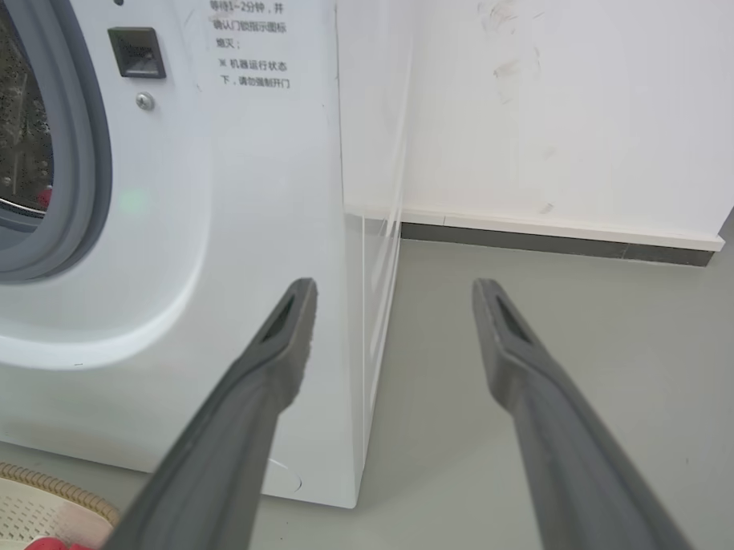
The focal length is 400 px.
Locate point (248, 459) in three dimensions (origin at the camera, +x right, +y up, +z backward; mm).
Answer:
(-20, -31, -68)

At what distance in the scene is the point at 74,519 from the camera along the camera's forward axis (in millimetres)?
367

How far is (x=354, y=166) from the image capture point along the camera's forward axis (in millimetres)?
216

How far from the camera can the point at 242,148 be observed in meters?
0.186

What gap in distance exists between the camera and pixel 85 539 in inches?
15.13

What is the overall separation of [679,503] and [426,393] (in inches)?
13.48

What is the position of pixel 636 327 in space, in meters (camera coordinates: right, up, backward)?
(0.488, -0.095, -0.688)

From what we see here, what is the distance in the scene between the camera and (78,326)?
33.7cm

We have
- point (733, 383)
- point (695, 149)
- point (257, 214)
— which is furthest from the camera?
point (695, 149)

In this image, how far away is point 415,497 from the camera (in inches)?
18.97

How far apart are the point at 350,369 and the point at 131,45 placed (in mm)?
225

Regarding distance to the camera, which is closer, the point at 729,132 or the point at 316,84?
the point at 316,84

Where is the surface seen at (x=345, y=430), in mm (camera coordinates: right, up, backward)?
(-18, -132, -338)

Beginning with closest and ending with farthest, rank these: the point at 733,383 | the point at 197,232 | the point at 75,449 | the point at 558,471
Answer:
the point at 558,471 < the point at 197,232 < the point at 75,449 < the point at 733,383

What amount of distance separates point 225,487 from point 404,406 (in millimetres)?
549

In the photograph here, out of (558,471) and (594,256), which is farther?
(594,256)

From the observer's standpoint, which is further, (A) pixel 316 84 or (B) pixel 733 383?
(B) pixel 733 383

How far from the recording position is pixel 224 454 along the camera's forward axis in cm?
6.5

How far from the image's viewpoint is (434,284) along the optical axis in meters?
0.792

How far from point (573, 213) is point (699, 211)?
24.2 cm

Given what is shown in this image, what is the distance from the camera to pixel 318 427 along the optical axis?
0.340 m

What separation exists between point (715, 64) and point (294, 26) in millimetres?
792

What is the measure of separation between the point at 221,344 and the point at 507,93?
660 millimetres
